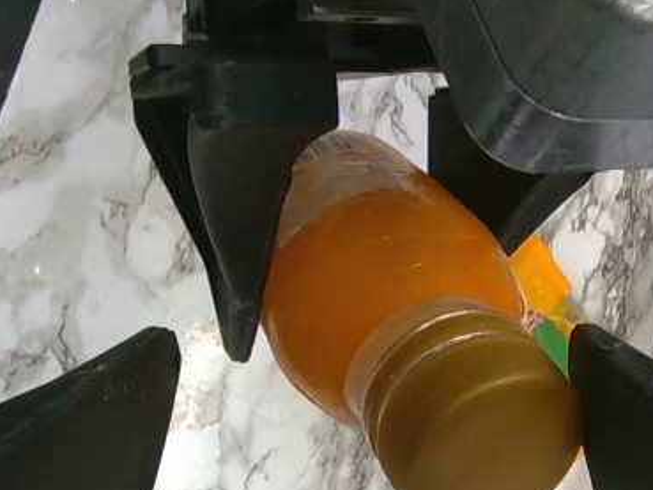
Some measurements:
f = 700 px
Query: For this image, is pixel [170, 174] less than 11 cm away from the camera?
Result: No
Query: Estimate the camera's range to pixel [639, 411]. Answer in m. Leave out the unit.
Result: 0.099
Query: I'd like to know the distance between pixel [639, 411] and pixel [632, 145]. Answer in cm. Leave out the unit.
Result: 4.8
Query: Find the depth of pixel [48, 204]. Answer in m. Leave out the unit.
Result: 0.384
